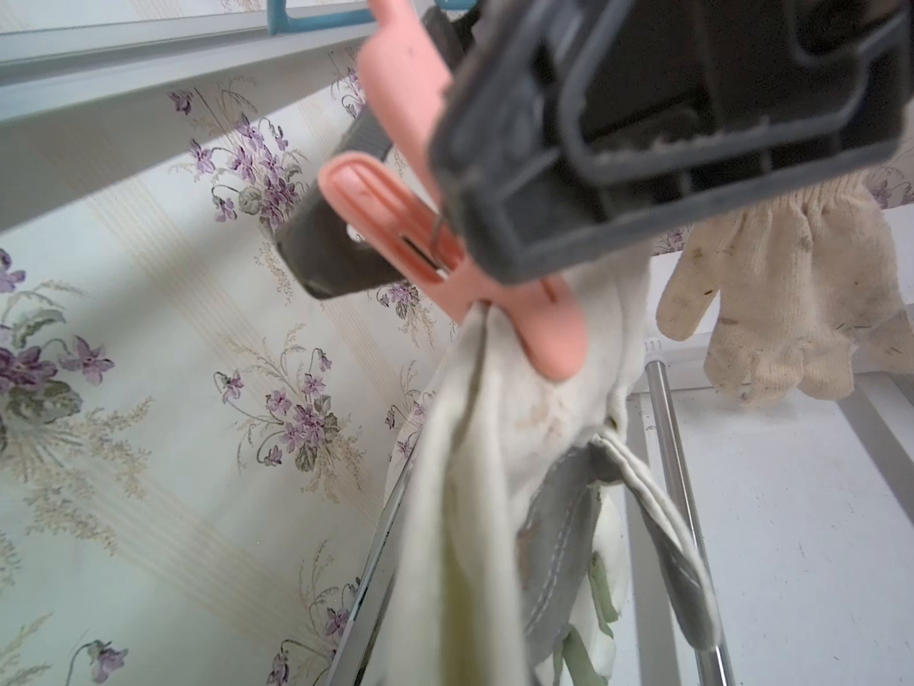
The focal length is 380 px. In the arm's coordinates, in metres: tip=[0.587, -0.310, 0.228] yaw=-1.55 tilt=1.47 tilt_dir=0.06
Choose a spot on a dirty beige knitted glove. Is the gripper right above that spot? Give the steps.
Dirty beige knitted glove: at (779, 298)
Spot straight below the gripper: below the picture
Offset right in the picture ≈ 0.181 m
Offset up in the picture ≈ 0.166 m
Picture right, in the arm's axes = (cos(yaw), sin(yaw)) = (cos(-1.55), sin(-1.55)) = (0.021, -1.000)
Picture up, in the arm's axes = (-sin(yaw), cos(yaw)) = (1.000, 0.021)
Move = offset right * picture right + offset up * picture up = 0.181 * (0.021, -1.000) + 0.166 * (1.000, 0.021) = (0.170, -0.178) m
New position = tip + move = (0.587, -0.310) + (0.170, -0.178) = (0.757, -0.488) m
Distance to move = sqrt(0.170^2 + (-0.178)^2) = 0.246 m
Lined up (within 0.02 m)? 0.246 >= 0.02, so no
